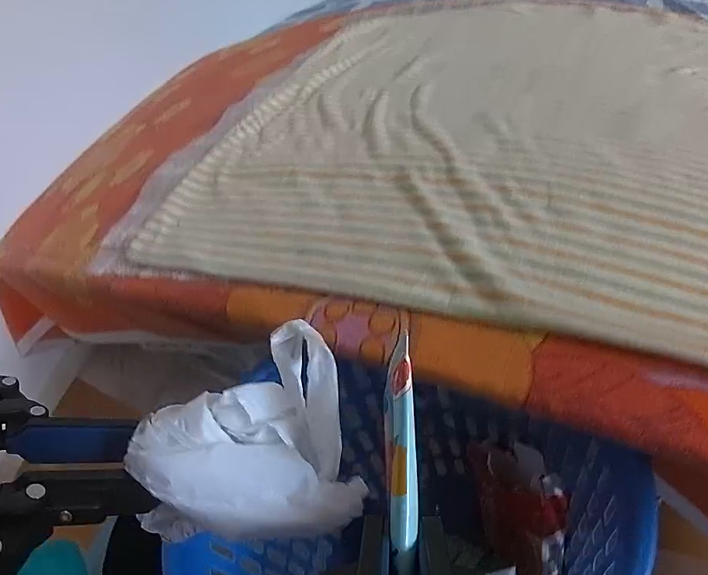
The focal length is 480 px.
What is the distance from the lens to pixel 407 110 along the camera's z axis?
0.333 metres

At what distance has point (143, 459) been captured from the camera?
131 mm

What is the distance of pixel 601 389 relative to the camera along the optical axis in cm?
15.5

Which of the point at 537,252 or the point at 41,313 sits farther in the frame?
the point at 41,313

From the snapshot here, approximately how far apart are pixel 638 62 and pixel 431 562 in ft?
1.341

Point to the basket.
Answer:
(608, 562)

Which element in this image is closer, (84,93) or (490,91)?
(490,91)

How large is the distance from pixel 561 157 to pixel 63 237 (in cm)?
50.5

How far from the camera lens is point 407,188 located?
0.263m

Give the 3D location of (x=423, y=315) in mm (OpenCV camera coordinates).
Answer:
(30, 12, 203)

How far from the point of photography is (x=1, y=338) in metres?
0.716

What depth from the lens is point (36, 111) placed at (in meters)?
0.718

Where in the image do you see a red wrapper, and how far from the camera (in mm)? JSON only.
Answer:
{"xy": [518, 507], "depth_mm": 296}

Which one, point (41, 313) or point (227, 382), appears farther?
point (41, 313)

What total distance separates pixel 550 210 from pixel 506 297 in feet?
0.196

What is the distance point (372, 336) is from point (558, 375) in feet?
0.264

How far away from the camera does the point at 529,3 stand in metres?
0.486

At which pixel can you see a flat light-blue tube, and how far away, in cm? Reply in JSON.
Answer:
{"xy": [402, 452], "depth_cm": 10.5}

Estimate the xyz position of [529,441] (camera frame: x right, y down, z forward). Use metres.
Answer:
(0.121, 0.102, 0.299)

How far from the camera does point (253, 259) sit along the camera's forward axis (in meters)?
0.269
